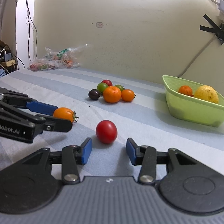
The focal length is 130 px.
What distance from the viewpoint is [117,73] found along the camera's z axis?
553 millimetres

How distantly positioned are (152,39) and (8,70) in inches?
34.06

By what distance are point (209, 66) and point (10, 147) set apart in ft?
1.973

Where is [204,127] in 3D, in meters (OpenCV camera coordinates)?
(0.192, 0.032, 0.214)

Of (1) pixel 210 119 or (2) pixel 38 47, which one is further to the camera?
(2) pixel 38 47

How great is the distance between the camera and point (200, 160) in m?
0.143

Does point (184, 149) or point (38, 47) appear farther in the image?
point (38, 47)

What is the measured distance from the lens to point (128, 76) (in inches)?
20.11

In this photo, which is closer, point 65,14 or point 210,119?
point 210,119

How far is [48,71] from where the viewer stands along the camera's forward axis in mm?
525

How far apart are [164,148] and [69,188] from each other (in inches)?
6.06

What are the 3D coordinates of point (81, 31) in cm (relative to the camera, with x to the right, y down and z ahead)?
(-15.0, -39.7, 53.5)

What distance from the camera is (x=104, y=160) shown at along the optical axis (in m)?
0.149

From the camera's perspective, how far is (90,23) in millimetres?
493

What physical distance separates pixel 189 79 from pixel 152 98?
233 millimetres

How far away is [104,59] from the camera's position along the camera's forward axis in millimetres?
551

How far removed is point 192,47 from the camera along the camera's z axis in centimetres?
36.2
